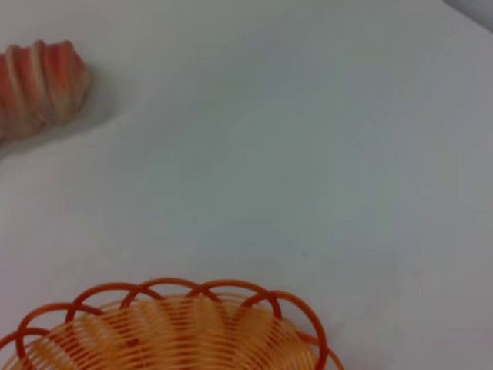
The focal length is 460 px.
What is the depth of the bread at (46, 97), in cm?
31.9
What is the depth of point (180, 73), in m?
0.352
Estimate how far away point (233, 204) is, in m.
0.300
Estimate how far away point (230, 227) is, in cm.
29.3
